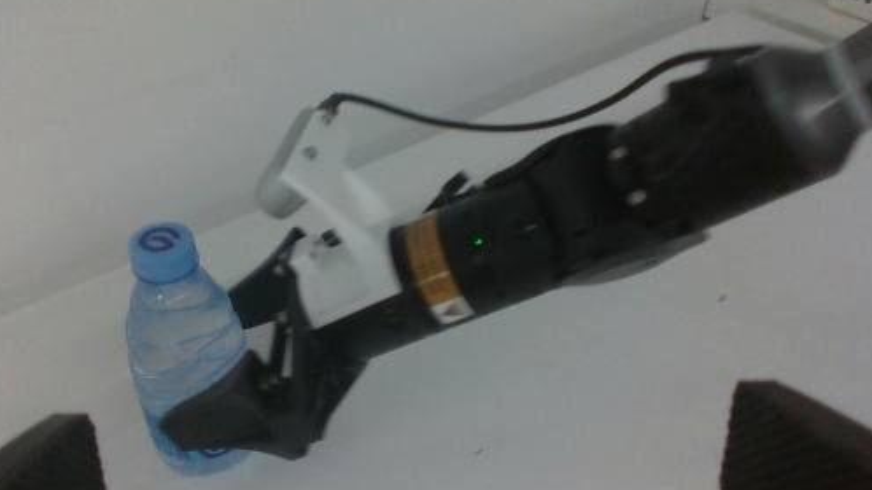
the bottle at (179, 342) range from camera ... 41.7 cm.
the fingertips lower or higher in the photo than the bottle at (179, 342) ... Lower.
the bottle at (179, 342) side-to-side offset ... Left: 10.9 cm.
